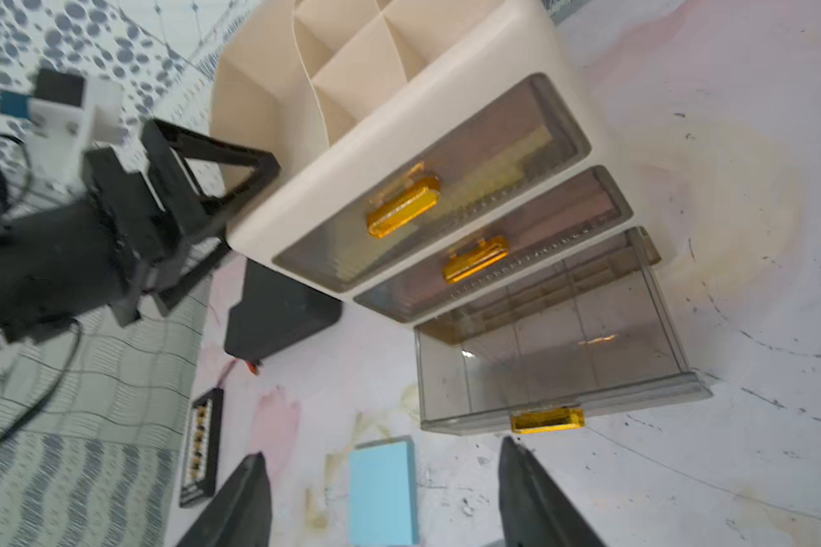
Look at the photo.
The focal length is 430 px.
| jaw alignment to the drawer @ 518,141 | 6.8 centimeters right, then 3.1 centimeters up |
| end effector to the gold handle @ 463,265 axial | 18.5 centimeters |
| L/R of the gold handle @ 463,265 w.r.t. gripper | right |
